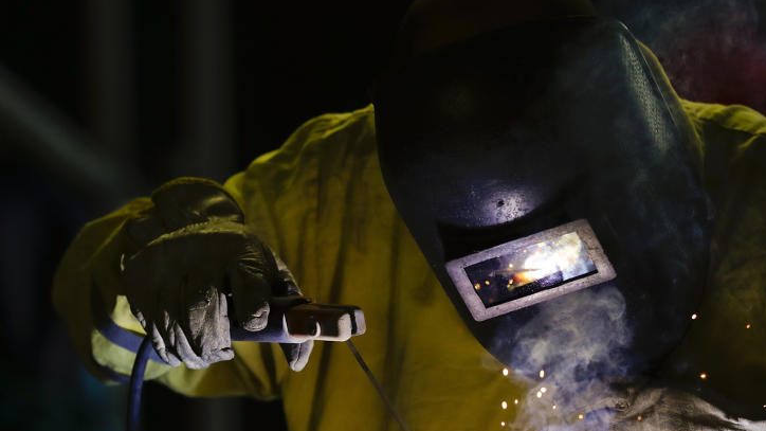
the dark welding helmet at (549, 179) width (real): 21.6 centimetres
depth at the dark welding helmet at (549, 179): 102.6 centimetres
